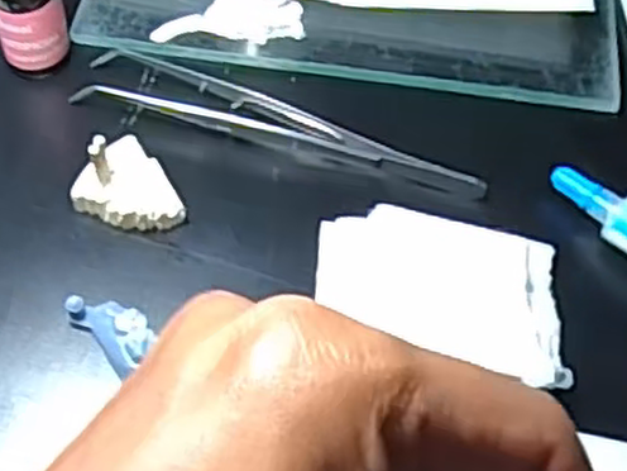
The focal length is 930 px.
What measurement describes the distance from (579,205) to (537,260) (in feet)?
0.08

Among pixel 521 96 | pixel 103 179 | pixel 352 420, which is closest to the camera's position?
pixel 352 420

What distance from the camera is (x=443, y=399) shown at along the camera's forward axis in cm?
14.9

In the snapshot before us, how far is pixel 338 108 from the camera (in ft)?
1.09

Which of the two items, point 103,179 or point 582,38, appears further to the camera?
point 582,38

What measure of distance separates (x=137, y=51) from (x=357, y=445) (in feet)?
0.78

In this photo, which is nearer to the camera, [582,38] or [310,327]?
[310,327]

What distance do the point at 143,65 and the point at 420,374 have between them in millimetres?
226

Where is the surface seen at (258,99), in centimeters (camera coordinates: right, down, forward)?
(-2.0, -4.9, 33.1)

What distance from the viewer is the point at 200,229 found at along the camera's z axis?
306 millimetres

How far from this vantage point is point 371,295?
0.29 m

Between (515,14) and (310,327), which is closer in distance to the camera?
(310,327)

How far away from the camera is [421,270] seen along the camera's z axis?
11.64 inches

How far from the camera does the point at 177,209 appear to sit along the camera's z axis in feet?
0.99

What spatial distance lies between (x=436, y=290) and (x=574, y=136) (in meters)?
0.08

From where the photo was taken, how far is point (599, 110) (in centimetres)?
34.3

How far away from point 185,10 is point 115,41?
0.03 m

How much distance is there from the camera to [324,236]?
300 mm

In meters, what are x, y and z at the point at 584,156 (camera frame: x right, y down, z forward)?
(0.089, -0.027, 0.330)

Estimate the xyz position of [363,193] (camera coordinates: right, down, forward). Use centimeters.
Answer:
(1.6, -1.4, 31.7)

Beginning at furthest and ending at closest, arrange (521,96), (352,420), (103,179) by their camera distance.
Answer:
1. (521,96)
2. (103,179)
3. (352,420)

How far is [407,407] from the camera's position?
0.473ft
